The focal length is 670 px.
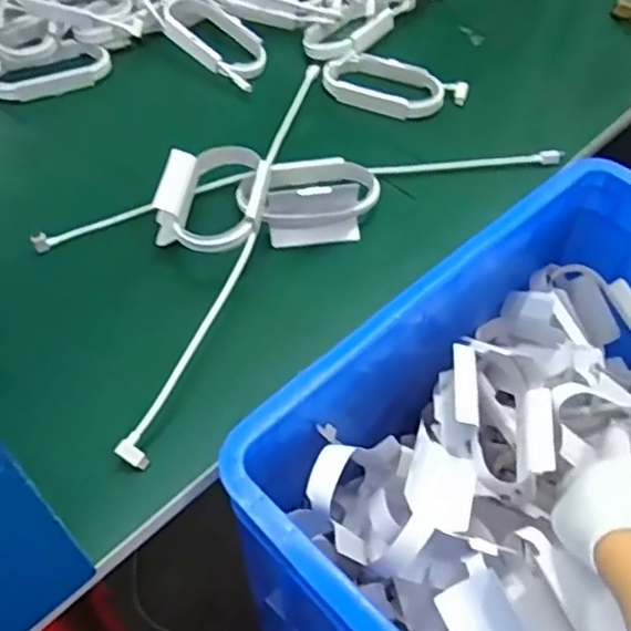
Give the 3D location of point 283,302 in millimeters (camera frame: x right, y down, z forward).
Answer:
(-28, -11, 601)

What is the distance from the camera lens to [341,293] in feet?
2.023

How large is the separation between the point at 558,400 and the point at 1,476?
0.444 m

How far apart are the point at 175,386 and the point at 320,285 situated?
0.594ft

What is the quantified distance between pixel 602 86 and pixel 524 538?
20.38 inches

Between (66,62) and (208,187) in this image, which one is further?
(66,62)

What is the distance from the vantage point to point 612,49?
811mm

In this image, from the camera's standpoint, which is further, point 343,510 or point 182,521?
point 182,521

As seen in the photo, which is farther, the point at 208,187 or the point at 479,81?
the point at 479,81

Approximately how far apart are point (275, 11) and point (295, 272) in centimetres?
39.2

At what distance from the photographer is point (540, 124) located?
724 millimetres

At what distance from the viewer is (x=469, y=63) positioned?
2.619 ft

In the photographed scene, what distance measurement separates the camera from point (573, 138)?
0.706m

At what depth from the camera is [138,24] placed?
2.503ft

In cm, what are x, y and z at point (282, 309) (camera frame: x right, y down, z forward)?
(-2.9, -0.5, 60.0)

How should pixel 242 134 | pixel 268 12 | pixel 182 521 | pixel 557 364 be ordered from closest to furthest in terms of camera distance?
pixel 557 364 → pixel 242 134 → pixel 268 12 → pixel 182 521

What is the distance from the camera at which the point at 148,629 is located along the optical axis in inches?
43.28

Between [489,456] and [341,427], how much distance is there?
0.618 ft

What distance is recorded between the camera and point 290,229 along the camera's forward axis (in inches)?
23.88

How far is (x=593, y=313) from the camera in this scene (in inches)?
29.15

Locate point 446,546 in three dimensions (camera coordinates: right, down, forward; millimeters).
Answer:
(107, 188, 547)

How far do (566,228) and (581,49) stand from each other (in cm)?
26.7

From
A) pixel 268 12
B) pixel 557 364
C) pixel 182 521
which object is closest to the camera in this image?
pixel 557 364
